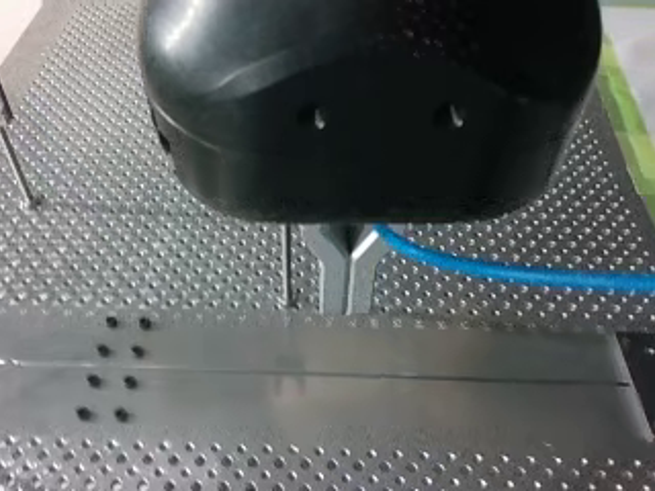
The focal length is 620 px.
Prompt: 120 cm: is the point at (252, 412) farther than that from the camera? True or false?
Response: False.

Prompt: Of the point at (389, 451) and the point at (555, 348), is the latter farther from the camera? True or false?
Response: True.

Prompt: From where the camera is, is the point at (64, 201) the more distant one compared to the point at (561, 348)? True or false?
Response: True.

